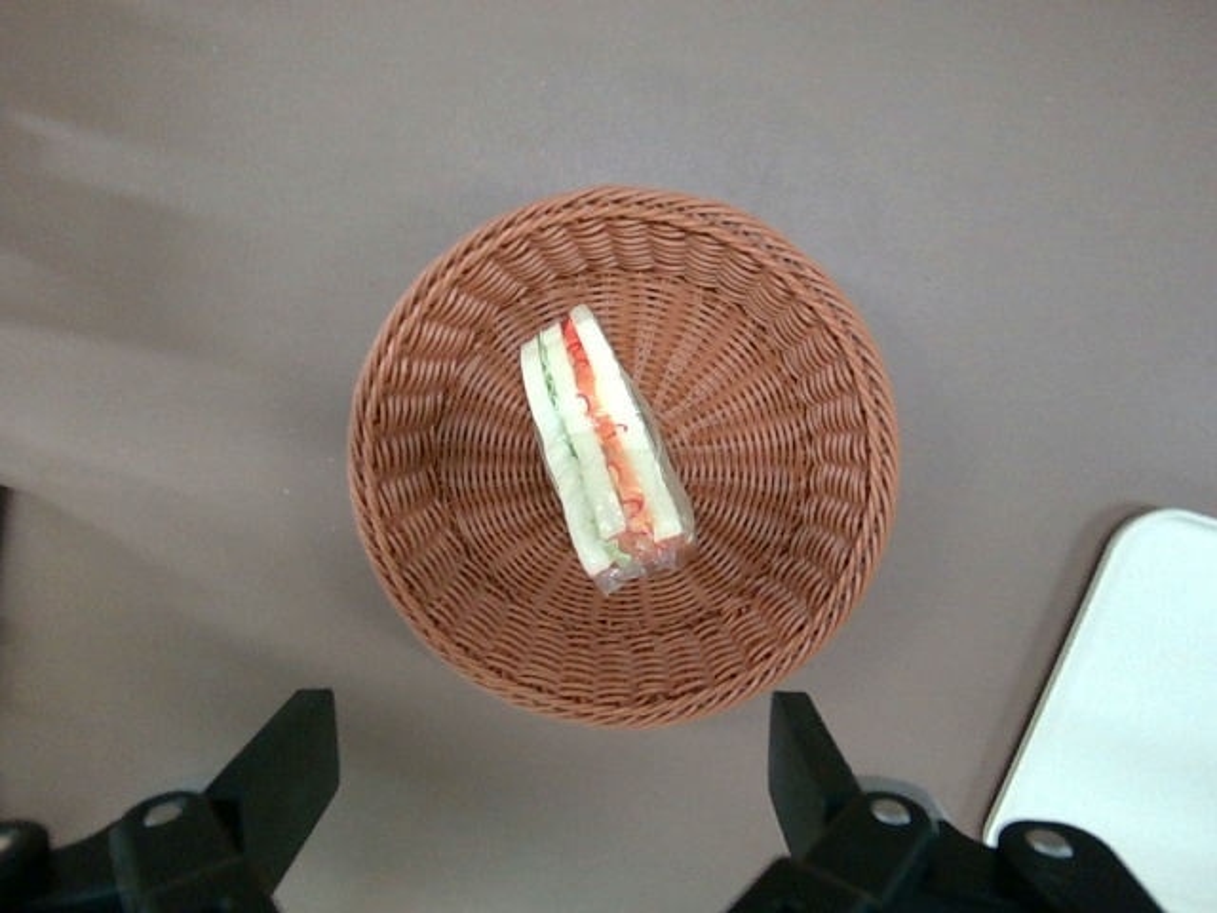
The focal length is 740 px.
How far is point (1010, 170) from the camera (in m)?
0.406
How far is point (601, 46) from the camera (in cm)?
40.1
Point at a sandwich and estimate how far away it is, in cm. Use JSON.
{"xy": [605, 453], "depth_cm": 33.7}
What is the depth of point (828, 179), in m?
0.411
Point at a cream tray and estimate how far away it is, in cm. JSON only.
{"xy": [1143, 706], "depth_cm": 46.2}
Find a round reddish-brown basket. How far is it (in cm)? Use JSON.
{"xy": [457, 609], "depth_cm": 42.6}
